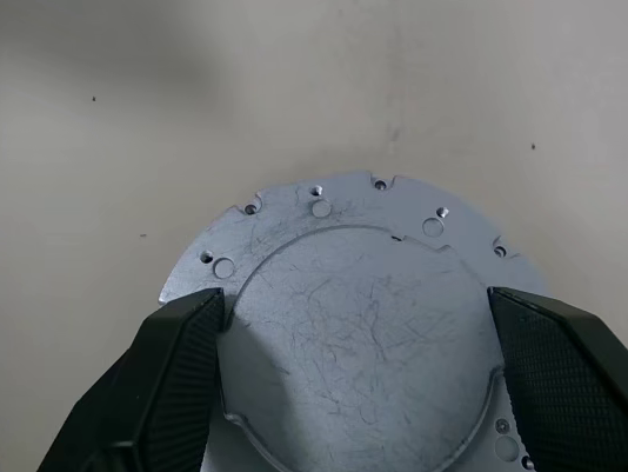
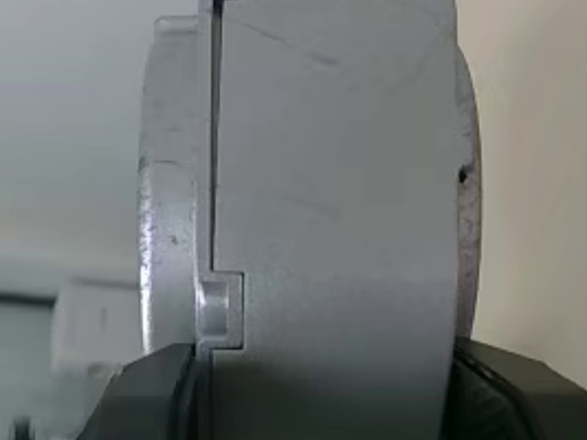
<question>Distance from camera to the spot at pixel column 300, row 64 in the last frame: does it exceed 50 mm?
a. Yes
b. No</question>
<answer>a</answer>
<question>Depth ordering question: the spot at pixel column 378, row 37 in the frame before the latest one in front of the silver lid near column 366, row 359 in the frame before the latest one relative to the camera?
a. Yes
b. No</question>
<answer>b</answer>
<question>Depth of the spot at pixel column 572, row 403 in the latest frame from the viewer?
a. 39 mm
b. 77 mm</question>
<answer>b</answer>
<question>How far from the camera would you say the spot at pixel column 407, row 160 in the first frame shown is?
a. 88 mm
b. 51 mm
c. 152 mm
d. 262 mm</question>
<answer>c</answer>
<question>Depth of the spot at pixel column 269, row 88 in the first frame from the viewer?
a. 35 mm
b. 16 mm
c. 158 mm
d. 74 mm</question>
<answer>c</answer>
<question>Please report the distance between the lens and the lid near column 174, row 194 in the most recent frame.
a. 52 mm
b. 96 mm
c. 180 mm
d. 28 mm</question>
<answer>b</answer>
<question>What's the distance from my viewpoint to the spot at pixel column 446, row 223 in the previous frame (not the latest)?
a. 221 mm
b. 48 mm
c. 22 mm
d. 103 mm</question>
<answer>d</answer>
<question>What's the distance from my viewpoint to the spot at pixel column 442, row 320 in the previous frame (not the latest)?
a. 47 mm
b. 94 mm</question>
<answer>b</answer>
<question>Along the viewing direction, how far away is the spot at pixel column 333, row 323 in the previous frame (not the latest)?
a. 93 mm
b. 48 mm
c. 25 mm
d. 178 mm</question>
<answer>a</answer>
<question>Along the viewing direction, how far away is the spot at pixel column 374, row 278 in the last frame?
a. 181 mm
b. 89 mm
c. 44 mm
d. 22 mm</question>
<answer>b</answer>
